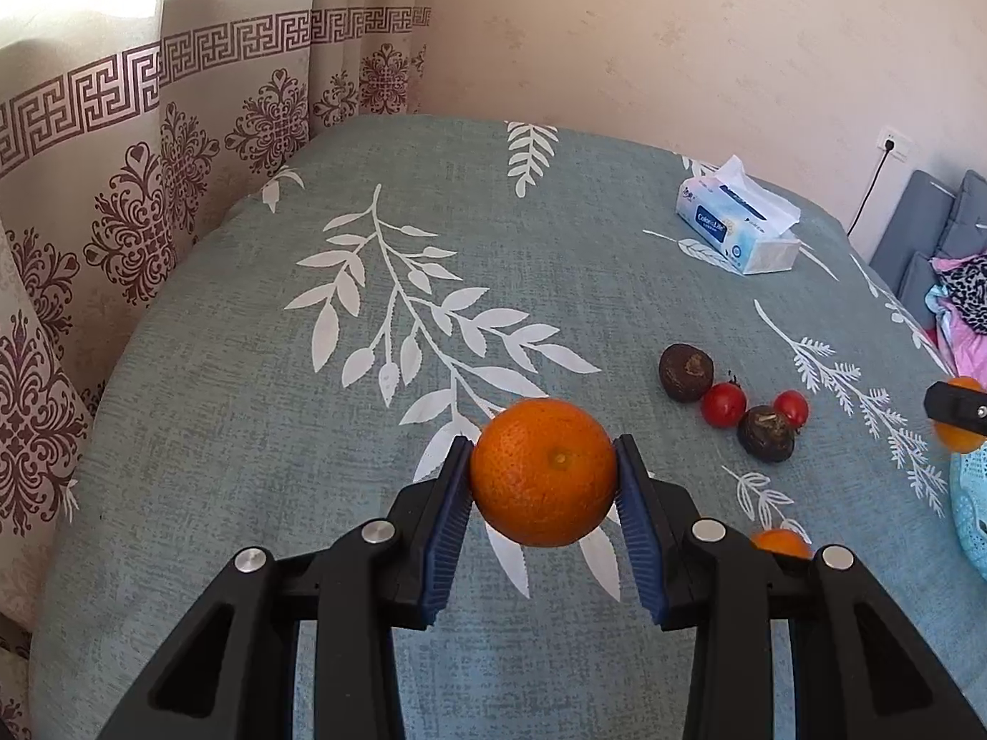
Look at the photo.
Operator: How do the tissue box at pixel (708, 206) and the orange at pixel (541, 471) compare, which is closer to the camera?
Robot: the orange
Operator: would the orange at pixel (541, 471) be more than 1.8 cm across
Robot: yes
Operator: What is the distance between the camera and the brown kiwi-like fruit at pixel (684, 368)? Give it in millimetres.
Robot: 269 mm
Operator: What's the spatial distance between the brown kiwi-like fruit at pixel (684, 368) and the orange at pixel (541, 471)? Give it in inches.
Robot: 8 in
